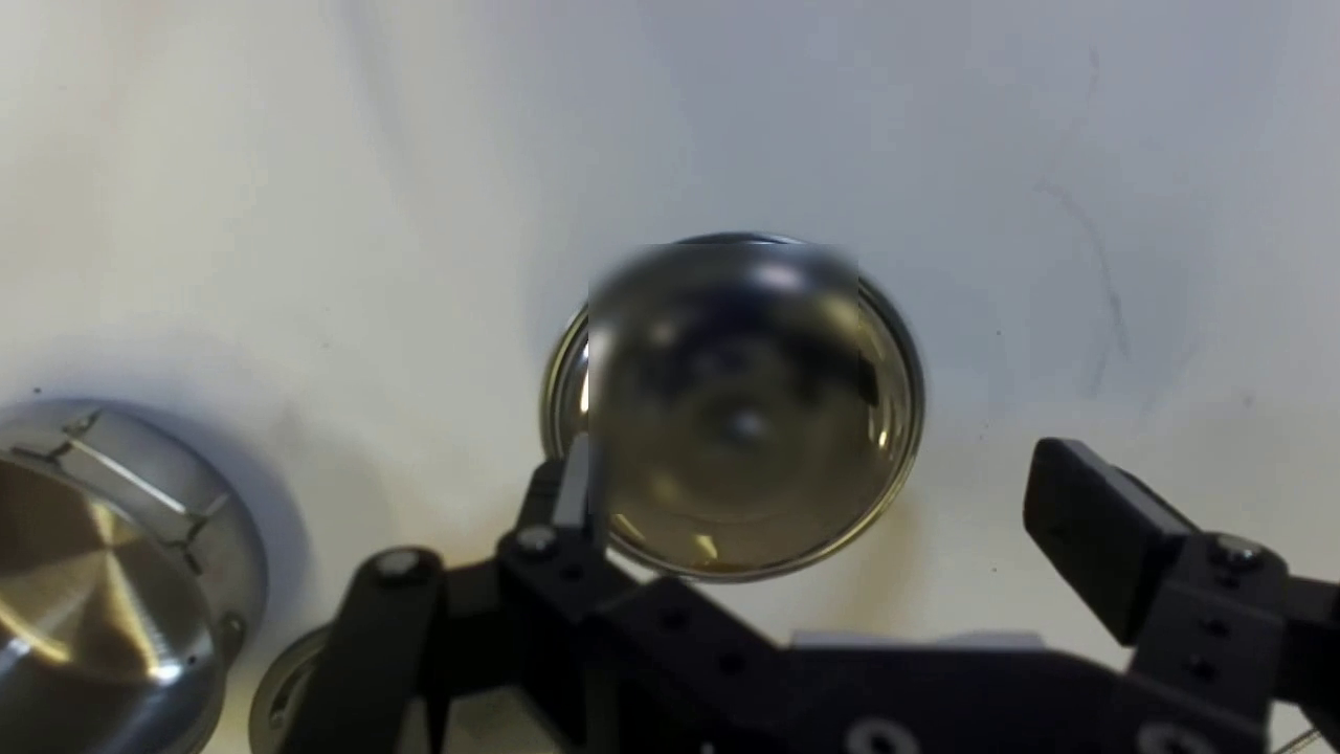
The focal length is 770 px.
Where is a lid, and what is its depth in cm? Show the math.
Pixel: (751, 409)
Edges: (634, 263), (841, 545)
Size in the image = √((841 - 634)² + (545 - 263)²) = 350 px
Real size ≈ 8.6 cm
Depth = focal length × real size / size in the image = 770 × 8.6 / 350 = 18.9 cm
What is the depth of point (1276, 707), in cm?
19.3
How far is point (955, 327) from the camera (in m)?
0.173
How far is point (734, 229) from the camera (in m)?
0.169
